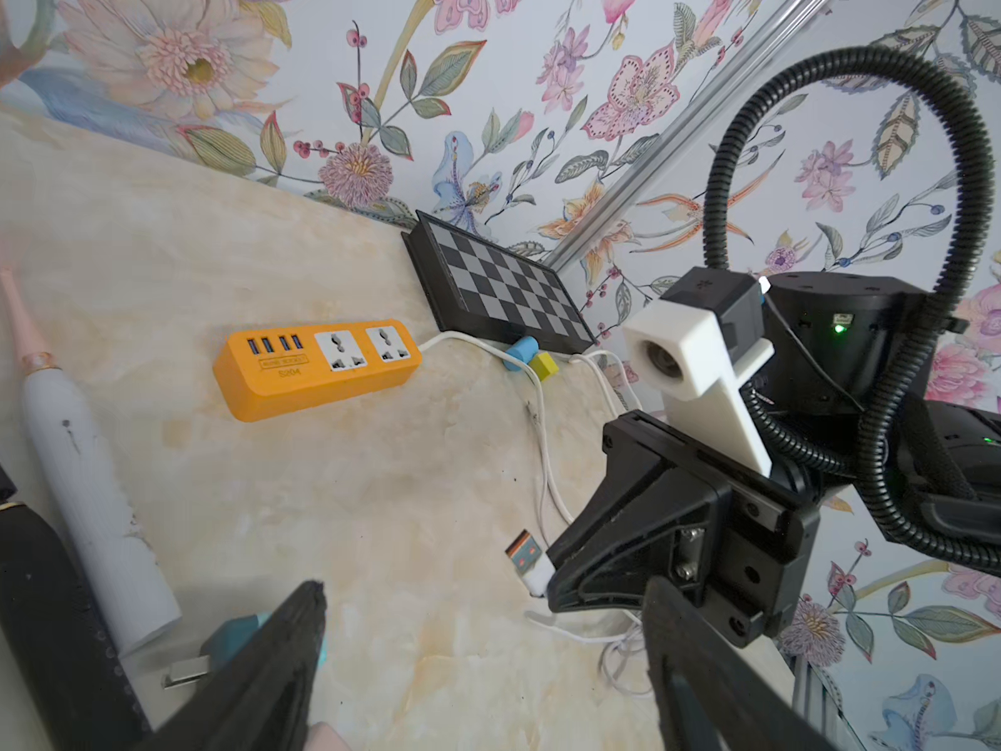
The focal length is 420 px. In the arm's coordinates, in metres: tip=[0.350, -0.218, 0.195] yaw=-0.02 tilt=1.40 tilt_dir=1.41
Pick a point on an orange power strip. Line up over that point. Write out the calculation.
Orange power strip: pixel (315, 367)
Going straight down, the gripper lands: below the image
Gap right in the image ≈ -0.035 m
Gap up in the image ≈ 0.189 m
Image right, in the arm's axes = (cos(yaw), sin(yaw)) = (cos(-0.02), sin(-0.02)) = (1.000, -0.020)
Image up, in the arm's axes = (-sin(yaw), cos(yaw)) = (0.020, 1.000)
Move = gap right · image right + gap up · image up = -0.035 · (1.000, -0.020) + 0.189 · (0.020, 1.000) = (-0.031, 0.190) m
Goal = tip + move = (0.350, -0.218) + (-0.031, 0.190) = (0.319, -0.028) m
Length of the move = √((-0.031)² + 0.190²) = 0.193 m
Lined up before the move (within 0.02 m)? 0.193 ≥ 0.02, so no
